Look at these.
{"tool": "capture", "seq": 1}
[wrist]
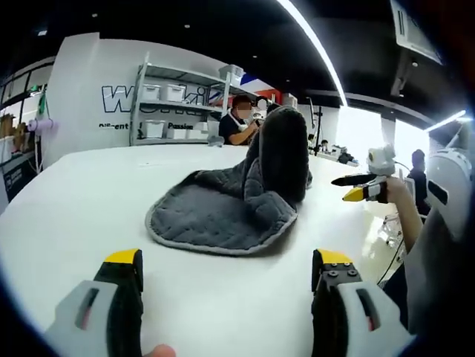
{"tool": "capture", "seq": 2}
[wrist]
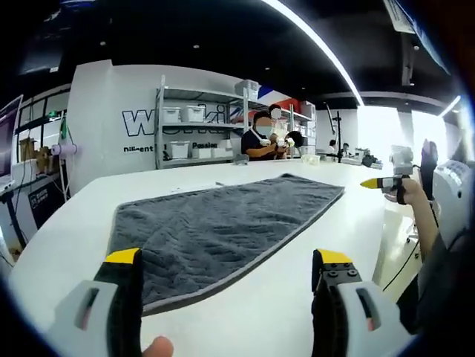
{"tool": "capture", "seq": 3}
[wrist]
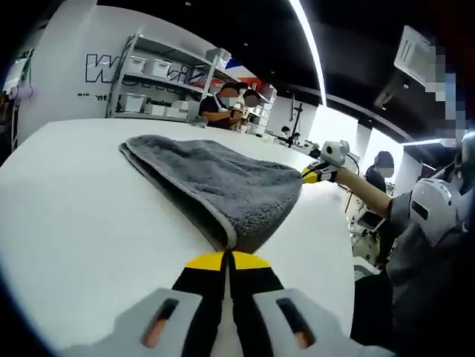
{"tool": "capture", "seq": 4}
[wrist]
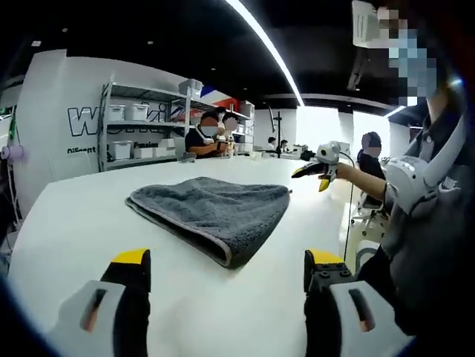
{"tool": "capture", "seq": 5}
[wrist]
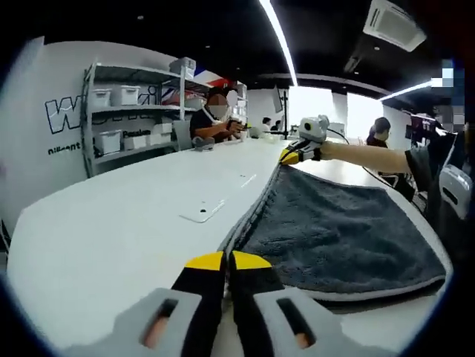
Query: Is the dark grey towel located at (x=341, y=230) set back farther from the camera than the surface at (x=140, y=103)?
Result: No
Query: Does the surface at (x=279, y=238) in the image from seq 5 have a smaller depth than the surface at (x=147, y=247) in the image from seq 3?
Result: No
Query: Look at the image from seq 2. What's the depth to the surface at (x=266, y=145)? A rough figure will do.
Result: About 1794mm
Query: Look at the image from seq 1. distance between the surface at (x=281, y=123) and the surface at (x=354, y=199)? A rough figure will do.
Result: About 215mm
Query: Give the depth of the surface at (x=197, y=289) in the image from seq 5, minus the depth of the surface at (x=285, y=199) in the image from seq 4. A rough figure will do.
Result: -342mm
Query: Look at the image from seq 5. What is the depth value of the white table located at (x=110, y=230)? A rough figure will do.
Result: About 207mm
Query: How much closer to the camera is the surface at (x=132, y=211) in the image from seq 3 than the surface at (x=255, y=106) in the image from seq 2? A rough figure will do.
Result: 3386mm
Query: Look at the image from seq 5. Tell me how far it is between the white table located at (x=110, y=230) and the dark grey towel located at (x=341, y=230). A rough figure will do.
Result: About 379mm
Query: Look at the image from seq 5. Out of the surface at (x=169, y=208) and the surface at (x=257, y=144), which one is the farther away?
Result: The surface at (x=257, y=144)
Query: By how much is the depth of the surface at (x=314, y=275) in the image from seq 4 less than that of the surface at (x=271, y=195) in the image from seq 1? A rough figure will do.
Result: 137mm
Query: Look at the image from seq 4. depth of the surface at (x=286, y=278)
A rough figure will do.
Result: About 161mm
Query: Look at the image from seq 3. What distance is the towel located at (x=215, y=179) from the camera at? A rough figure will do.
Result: About 224mm
